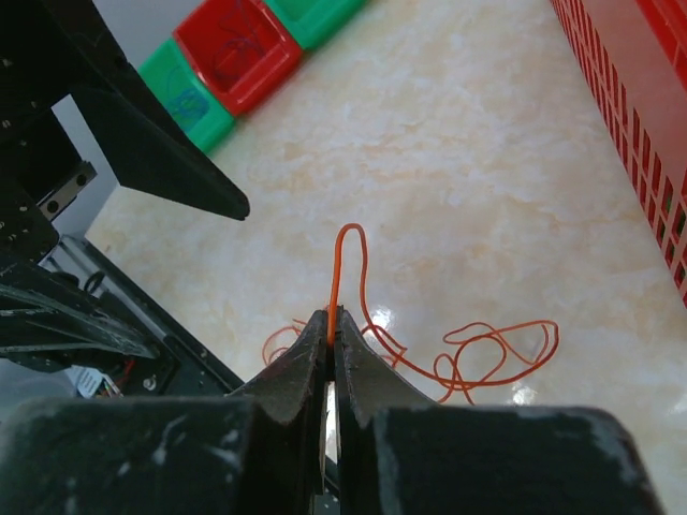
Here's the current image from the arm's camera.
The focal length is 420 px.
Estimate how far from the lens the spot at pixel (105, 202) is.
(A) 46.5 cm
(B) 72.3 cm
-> B
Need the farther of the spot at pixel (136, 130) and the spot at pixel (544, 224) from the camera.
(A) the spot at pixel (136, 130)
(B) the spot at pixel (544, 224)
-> B
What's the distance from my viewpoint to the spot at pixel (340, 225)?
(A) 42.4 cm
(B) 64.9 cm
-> A
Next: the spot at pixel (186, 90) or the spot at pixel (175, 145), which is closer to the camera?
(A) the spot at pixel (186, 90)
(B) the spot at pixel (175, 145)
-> B
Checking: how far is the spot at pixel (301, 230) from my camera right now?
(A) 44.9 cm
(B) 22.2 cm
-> A
